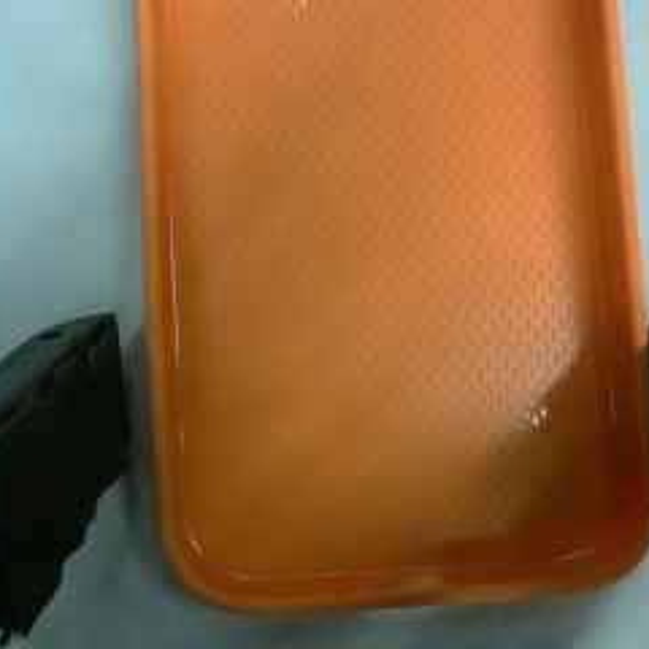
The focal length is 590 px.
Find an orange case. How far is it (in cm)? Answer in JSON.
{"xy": [398, 328], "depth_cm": 8.9}
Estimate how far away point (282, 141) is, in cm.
9.0
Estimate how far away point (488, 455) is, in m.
0.087
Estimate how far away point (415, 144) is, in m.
0.091
